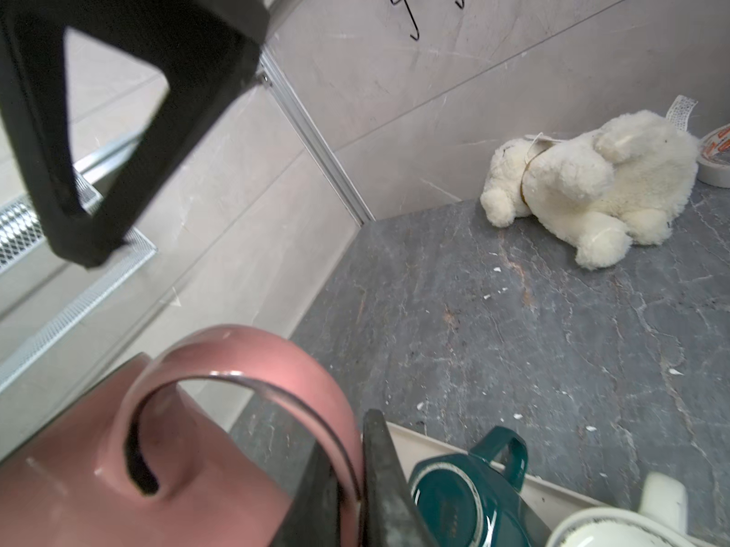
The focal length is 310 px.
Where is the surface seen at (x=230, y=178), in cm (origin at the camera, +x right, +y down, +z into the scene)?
(-27.0, -17.9, 59.6)

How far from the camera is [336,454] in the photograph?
0.070 metres

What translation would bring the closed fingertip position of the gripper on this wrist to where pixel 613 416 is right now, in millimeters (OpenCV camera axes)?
(208, 63, 169)

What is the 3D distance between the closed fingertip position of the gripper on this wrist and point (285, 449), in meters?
0.398

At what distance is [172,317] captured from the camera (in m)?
0.513

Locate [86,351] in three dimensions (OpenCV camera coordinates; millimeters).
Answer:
(-404, 106, 433)

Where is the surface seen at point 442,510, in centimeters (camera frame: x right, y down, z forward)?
(4.4, 12.8, 18.4)

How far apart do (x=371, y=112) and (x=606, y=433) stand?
23.53 inches

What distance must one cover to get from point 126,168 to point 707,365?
0.388 metres

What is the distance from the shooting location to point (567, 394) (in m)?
0.295

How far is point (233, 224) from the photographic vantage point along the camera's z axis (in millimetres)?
597

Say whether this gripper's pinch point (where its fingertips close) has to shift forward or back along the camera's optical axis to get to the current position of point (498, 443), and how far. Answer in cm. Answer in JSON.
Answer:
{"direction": "forward", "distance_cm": 13.3}

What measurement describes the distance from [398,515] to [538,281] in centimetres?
39.1

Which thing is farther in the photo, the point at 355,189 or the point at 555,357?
the point at 355,189

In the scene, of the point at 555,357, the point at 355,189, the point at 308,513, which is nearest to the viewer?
the point at 308,513

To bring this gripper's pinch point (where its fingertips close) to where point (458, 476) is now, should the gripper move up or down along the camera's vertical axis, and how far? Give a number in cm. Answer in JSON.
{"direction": "down", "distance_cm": 6.7}

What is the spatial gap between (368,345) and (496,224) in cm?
26.1

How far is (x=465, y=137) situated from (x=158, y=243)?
576 millimetres

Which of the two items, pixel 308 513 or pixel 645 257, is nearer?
pixel 308 513

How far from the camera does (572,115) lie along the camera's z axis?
0.480 meters

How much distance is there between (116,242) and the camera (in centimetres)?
8.7

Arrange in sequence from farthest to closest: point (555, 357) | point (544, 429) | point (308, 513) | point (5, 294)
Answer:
point (5, 294), point (555, 357), point (544, 429), point (308, 513)

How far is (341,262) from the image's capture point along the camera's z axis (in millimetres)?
723

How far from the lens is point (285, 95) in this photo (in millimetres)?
668

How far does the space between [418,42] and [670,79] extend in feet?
1.131

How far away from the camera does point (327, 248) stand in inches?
29.94

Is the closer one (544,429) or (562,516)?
(562,516)
